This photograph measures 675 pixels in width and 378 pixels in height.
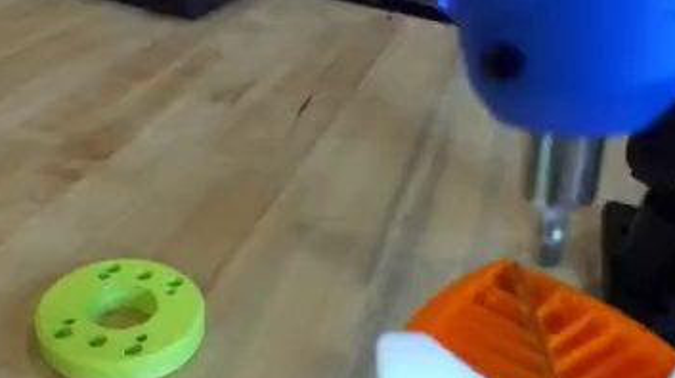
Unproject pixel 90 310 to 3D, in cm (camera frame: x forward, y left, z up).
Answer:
(38.2, 13.6, -6.7)

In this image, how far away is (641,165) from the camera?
0.435 meters

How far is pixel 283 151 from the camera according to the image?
0.596m

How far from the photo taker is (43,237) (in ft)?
1.493

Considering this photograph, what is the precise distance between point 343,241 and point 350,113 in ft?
0.699

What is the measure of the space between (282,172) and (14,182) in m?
0.198

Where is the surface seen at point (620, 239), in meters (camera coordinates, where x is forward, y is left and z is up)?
(0.513, -0.210, -0.038)

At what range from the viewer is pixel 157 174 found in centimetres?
54.0

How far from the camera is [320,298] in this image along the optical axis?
0.438m

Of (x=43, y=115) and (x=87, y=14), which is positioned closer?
(x=43, y=115)

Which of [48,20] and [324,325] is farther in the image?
[48,20]

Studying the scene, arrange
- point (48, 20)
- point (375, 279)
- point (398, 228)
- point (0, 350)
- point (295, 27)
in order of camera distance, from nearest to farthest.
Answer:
point (0, 350), point (375, 279), point (398, 228), point (48, 20), point (295, 27)

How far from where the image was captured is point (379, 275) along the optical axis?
466mm

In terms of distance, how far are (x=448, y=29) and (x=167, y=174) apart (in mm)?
511

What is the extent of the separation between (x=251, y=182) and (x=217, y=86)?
0.586ft

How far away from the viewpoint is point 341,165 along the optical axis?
23.18 inches

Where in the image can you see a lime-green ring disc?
[119, 319]

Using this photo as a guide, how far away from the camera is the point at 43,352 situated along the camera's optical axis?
0.357 m
